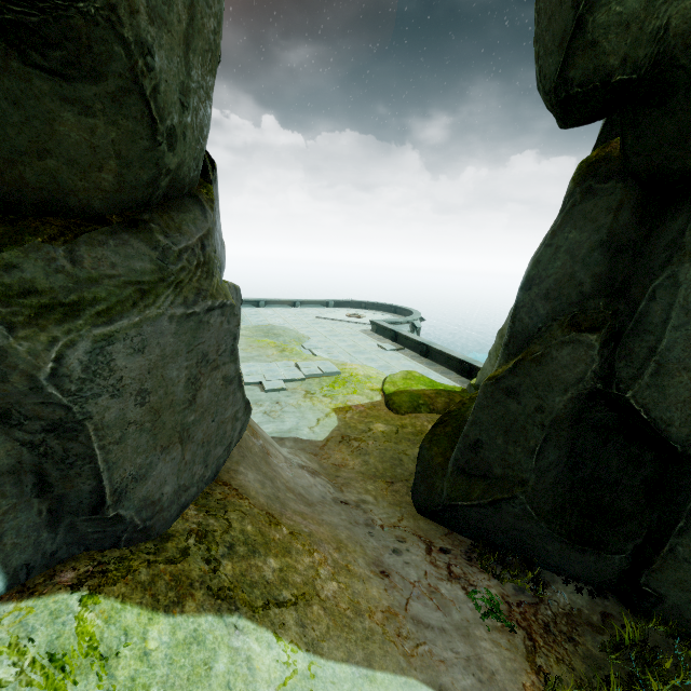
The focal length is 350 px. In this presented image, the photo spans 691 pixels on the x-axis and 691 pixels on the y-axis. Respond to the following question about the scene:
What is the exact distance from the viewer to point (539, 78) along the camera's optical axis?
453cm

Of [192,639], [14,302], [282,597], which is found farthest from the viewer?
[282,597]

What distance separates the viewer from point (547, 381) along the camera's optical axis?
5.10 meters

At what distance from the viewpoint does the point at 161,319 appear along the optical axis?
2596 mm

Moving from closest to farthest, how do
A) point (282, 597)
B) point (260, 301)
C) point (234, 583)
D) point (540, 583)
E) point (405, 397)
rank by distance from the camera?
point (234, 583)
point (282, 597)
point (540, 583)
point (405, 397)
point (260, 301)

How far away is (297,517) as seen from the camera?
489 centimetres

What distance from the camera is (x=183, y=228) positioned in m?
2.95

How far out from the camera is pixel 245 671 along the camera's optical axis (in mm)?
2678

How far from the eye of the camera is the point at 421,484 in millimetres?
7051

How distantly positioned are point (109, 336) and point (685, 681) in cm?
693

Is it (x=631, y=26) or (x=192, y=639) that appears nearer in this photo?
(x=192, y=639)

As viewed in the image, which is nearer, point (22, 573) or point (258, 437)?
point (22, 573)

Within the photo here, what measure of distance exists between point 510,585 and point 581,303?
14.5ft

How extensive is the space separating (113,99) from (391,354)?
63.3ft

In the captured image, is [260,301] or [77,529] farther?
[260,301]

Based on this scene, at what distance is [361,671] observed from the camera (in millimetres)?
3258

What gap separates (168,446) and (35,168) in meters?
2.17

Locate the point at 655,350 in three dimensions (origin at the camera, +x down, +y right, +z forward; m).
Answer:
(0.06, 3.80, 4.23)

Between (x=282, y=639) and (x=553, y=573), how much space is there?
490cm

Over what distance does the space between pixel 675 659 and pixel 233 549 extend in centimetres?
588

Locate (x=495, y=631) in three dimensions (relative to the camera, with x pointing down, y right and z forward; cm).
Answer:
(366, 192, 443)

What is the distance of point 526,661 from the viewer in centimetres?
416

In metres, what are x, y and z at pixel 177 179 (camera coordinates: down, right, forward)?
(-1.36, -1.38, 2.84)
